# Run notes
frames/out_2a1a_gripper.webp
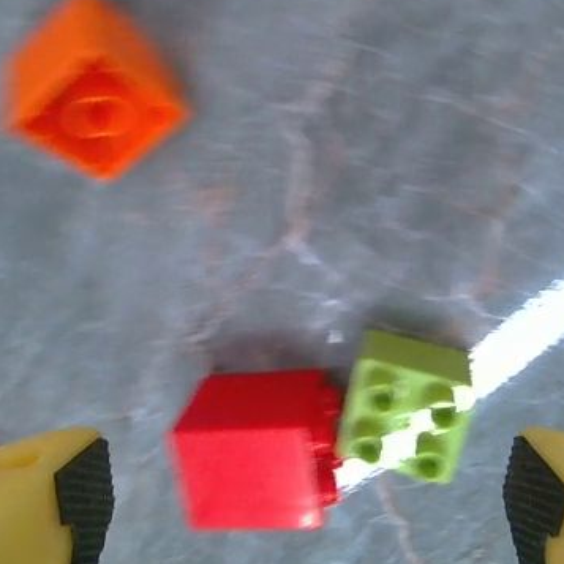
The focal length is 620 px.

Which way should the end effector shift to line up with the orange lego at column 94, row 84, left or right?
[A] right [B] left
B

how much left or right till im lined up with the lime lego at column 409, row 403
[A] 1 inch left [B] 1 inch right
B

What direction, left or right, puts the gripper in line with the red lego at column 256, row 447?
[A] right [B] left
B

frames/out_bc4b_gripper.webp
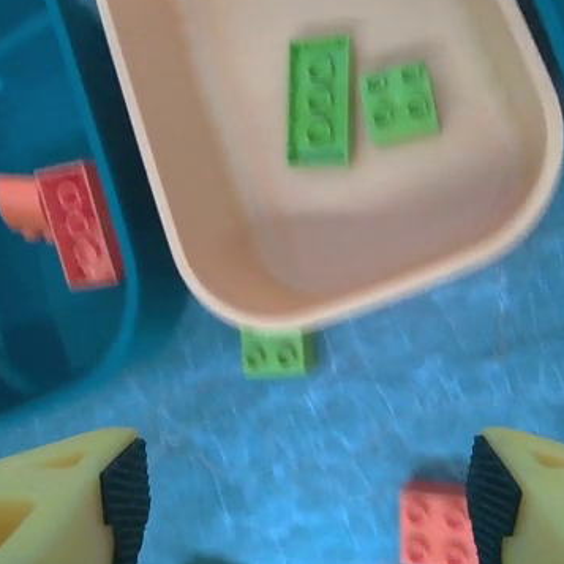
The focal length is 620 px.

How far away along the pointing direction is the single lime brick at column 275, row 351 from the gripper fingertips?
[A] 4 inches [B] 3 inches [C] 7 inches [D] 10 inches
C

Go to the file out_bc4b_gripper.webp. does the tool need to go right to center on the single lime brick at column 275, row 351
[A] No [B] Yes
A

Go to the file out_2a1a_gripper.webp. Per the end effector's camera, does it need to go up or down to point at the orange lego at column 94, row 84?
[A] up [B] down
A

